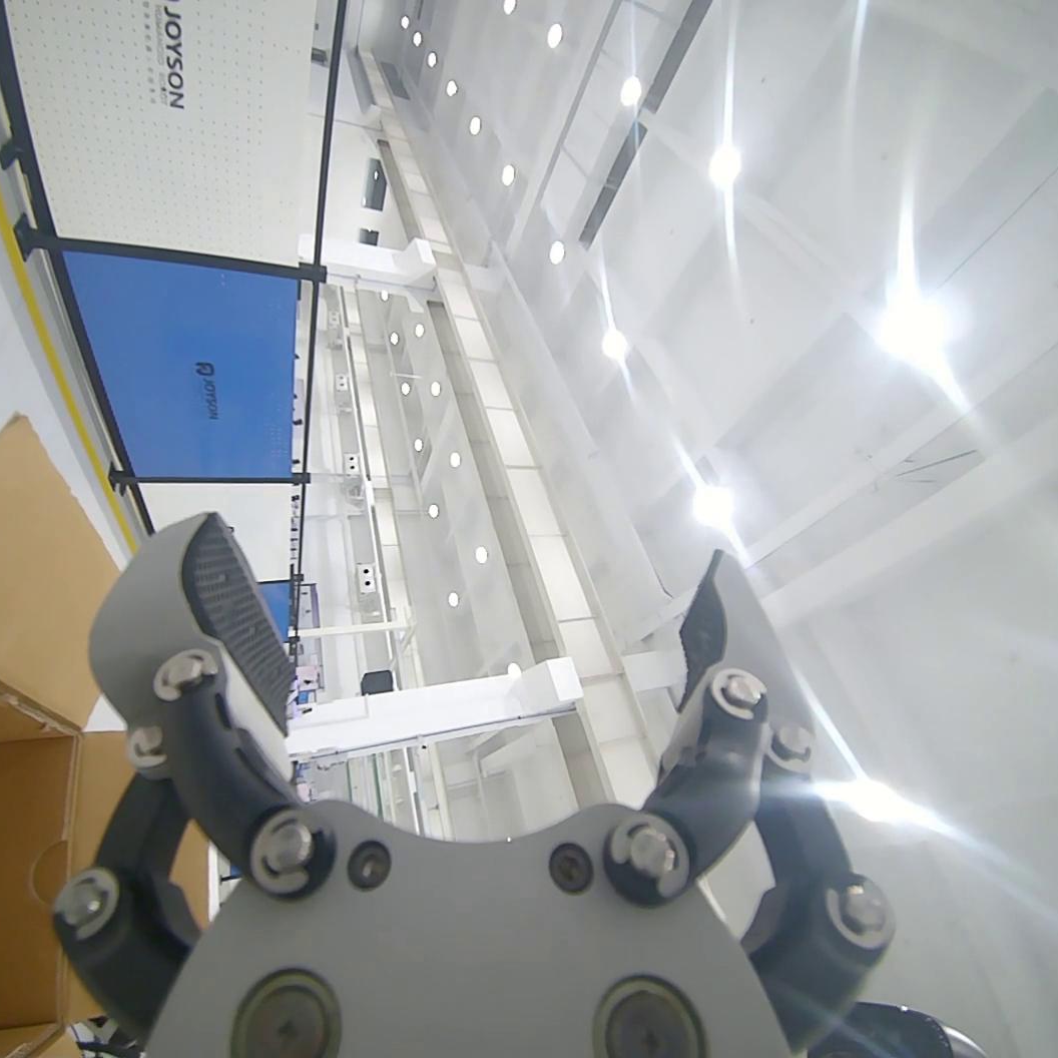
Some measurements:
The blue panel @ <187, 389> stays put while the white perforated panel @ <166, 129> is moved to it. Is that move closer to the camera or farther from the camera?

farther

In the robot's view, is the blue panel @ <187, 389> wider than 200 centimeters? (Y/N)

N

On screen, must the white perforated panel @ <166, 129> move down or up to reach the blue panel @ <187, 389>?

down

